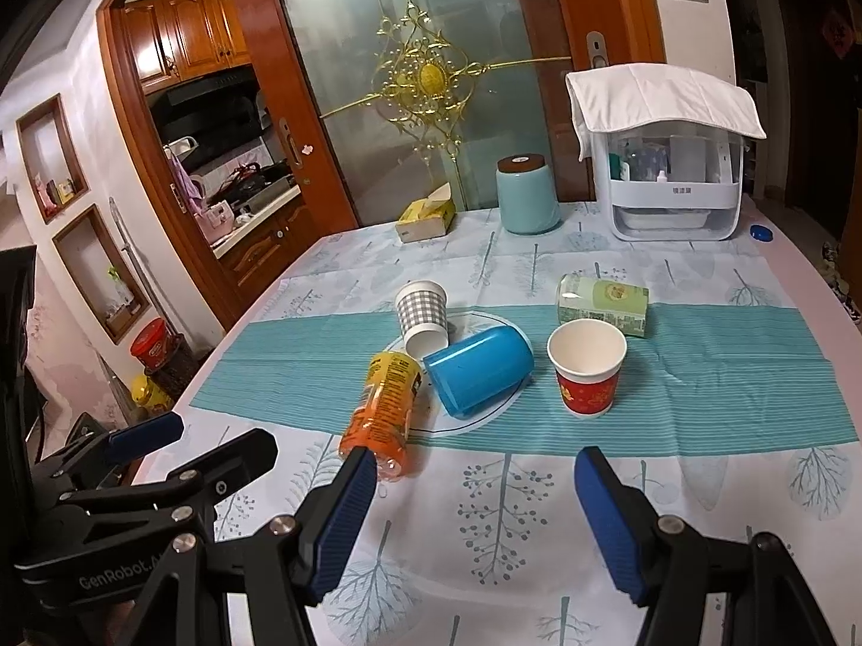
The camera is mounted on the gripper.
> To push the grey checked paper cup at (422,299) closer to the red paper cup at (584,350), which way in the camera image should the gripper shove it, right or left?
right
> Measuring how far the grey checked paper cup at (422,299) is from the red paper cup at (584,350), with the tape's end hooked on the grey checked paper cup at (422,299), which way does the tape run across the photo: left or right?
right
